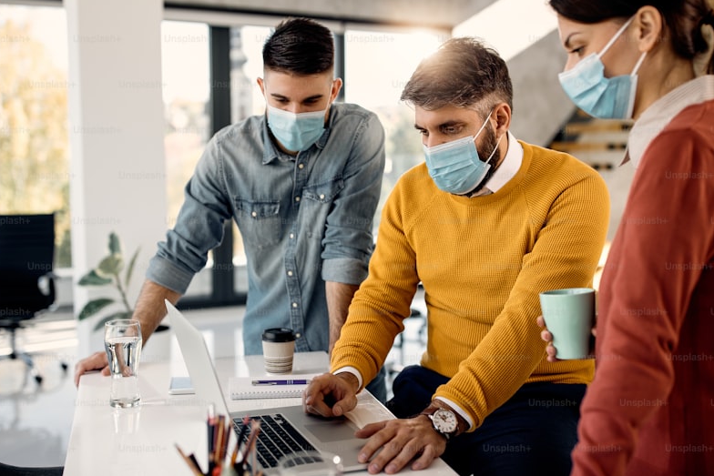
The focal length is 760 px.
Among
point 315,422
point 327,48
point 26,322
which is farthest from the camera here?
point 26,322

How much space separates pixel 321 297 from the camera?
7.50 feet

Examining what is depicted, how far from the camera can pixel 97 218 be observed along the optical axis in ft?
14.5

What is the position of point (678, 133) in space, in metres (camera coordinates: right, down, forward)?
(0.42, -0.14, 1.02)

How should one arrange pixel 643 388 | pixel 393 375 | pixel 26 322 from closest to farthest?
pixel 643 388, pixel 393 375, pixel 26 322

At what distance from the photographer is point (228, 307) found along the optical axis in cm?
728

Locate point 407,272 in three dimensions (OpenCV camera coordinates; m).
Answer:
(0.13, 0.09, 1.95)

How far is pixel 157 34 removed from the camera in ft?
14.7

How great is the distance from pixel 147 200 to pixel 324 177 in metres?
2.60

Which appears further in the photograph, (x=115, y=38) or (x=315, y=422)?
(x=115, y=38)

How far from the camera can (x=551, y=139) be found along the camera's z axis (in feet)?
28.4

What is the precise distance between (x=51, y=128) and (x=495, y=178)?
5677 millimetres

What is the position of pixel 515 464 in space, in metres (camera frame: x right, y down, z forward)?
(0.31, 0.45, 1.51)

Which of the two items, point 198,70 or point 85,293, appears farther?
point 198,70

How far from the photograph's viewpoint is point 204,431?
1543mm

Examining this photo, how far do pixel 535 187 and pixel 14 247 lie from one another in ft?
13.8

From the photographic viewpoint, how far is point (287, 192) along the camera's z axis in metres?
2.24

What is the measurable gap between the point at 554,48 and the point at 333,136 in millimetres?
6784

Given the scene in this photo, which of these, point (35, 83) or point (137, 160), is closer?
point (137, 160)

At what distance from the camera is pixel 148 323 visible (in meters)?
2.12

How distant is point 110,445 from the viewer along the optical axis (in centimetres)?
145

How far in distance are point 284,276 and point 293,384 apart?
0.50 m

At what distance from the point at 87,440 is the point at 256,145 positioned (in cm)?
106
